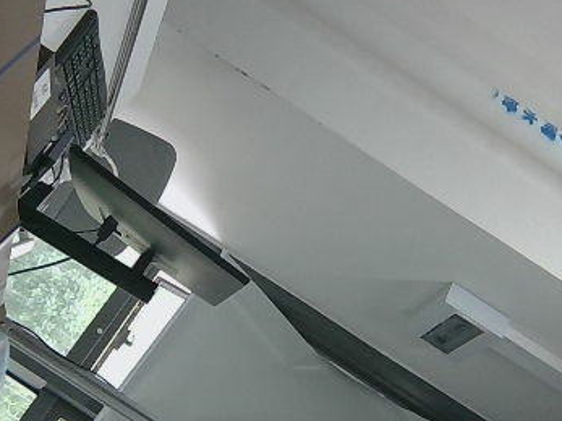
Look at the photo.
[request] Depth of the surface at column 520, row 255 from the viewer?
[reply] 247 centimetres
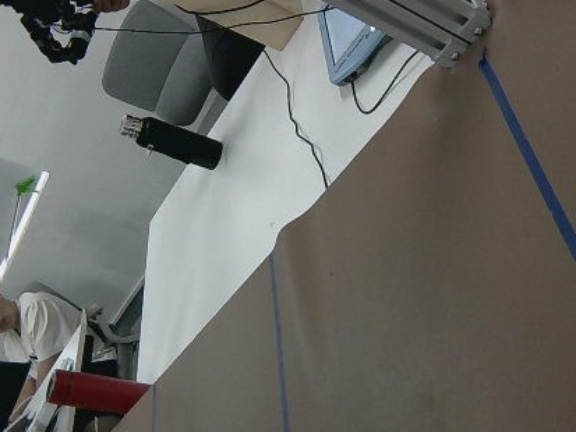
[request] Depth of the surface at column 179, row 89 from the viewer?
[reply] 267 centimetres
